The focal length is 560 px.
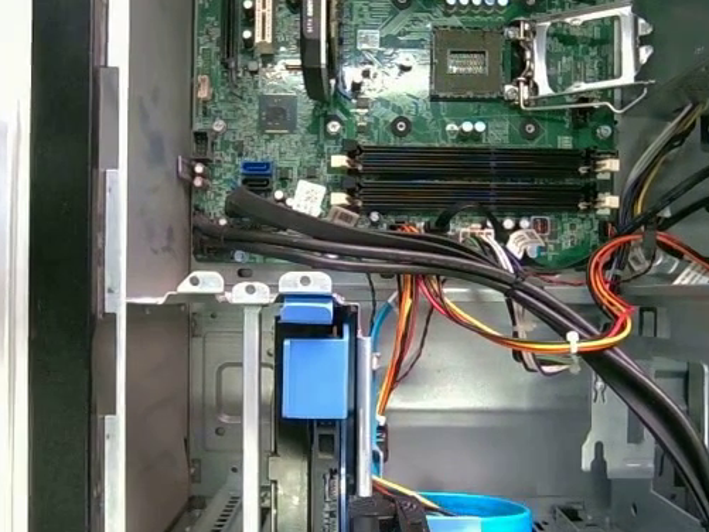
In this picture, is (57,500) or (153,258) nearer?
(57,500)

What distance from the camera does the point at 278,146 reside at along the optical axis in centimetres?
32.7

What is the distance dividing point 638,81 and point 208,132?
0.782 feet

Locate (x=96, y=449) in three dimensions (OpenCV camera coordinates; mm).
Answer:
(-79, 56, 167)

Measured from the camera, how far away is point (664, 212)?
32.0cm

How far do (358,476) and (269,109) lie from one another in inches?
8.59

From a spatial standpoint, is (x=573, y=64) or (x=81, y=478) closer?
(x=81, y=478)

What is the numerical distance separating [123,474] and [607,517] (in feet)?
0.925

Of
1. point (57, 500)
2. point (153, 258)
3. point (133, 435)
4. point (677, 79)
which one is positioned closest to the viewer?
point (57, 500)

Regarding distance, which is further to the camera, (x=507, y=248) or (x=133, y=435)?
(x=507, y=248)

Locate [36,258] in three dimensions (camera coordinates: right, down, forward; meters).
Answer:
(-0.095, -0.002, 0.166)

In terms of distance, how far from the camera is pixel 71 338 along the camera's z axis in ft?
0.542

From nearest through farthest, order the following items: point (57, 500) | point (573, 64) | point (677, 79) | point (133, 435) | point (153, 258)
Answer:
1. point (57, 500)
2. point (133, 435)
3. point (153, 258)
4. point (677, 79)
5. point (573, 64)

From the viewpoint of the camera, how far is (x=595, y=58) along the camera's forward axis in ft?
1.076

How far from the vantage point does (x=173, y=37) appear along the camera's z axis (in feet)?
0.977

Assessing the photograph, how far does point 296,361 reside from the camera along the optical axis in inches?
7.18

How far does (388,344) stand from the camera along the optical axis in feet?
1.112

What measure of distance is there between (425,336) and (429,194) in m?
0.085

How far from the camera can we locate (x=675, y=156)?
13.22 inches

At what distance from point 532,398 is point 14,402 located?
318 mm

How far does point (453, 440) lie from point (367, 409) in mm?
164

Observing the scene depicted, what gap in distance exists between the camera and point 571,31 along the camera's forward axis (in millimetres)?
329

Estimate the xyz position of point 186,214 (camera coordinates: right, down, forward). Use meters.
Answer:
(-0.096, -0.029, 0.320)
